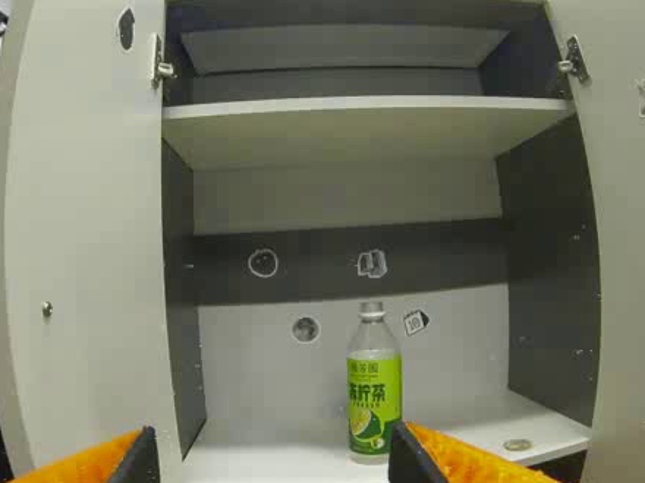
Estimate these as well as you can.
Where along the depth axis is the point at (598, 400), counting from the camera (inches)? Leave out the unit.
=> 17.0
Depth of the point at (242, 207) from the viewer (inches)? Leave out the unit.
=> 26.2
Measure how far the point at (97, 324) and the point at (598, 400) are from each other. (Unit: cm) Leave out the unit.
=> 50.0
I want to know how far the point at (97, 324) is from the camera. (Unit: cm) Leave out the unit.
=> 25.4
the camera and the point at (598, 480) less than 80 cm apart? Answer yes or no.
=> yes
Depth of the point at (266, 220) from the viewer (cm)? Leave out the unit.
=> 66.8
